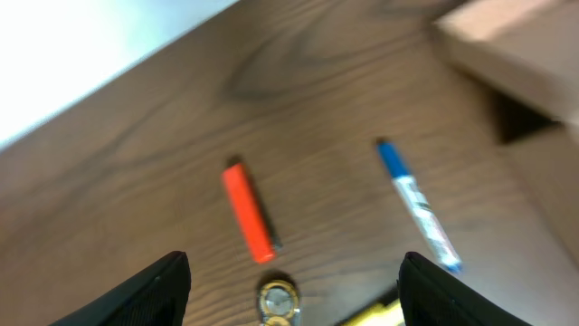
camera-to-pixel (23, 196) minus camera-to-pixel (450, 82)?
A: 3 centimetres
B: 16 centimetres
C: 5 centimetres
D: 9 centimetres
=> D
camera-to-pixel (293, 34) minus camera-to-pixel (471, 274)?
A: 3 centimetres
B: 6 centimetres
=> B
Estimate the camera's range to pixel (260, 90).
A: 68 centimetres
B: 133 centimetres
C: 260 centimetres
D: 34 centimetres
=> D
